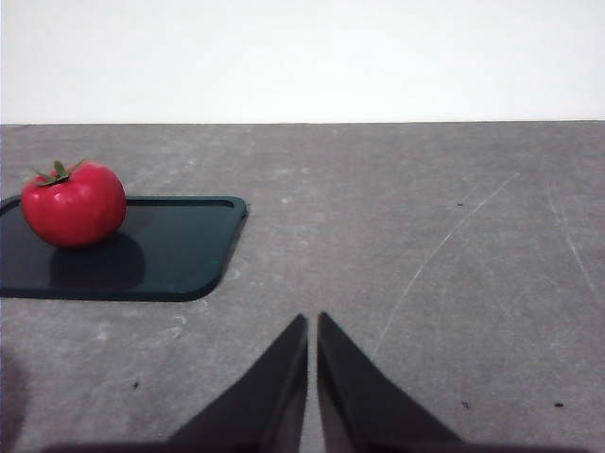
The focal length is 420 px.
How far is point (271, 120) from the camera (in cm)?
70.3
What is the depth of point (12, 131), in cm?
69.5
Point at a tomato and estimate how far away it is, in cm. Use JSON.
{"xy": [75, 204], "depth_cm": 35.2}
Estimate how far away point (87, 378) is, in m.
0.267
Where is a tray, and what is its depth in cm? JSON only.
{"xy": [181, 249], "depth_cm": 38.2}
